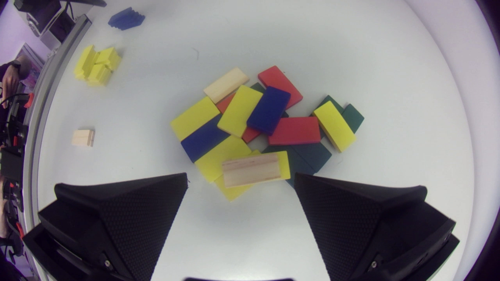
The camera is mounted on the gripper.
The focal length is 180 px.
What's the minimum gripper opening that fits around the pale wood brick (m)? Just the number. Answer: 0.019
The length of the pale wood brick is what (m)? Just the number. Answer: 0.040
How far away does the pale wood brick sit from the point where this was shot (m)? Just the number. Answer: 0.124
